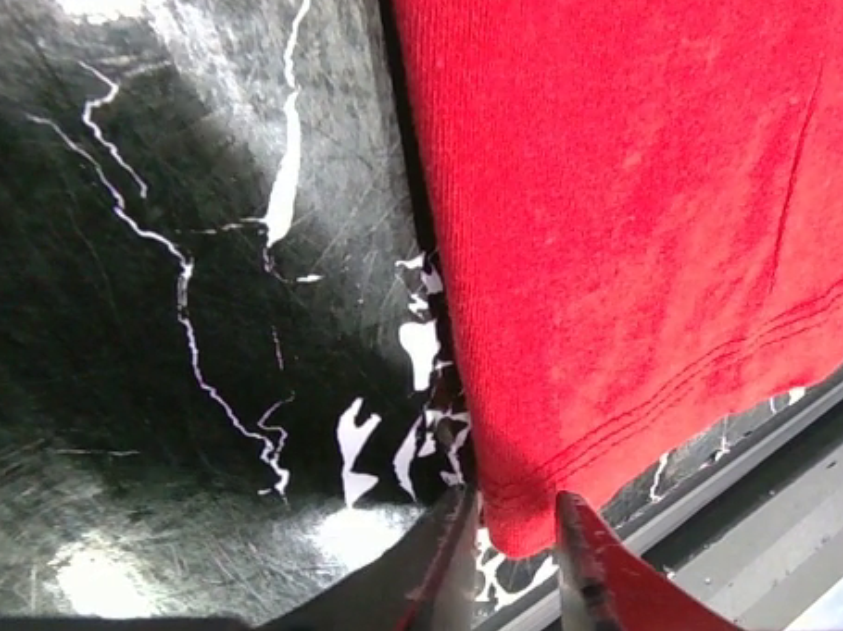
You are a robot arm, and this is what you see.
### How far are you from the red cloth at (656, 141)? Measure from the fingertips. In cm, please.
7.5 cm.

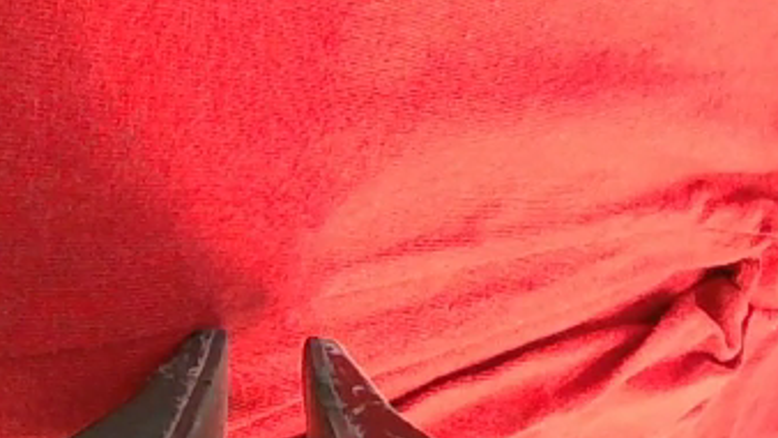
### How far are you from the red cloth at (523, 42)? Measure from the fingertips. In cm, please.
7.1 cm.

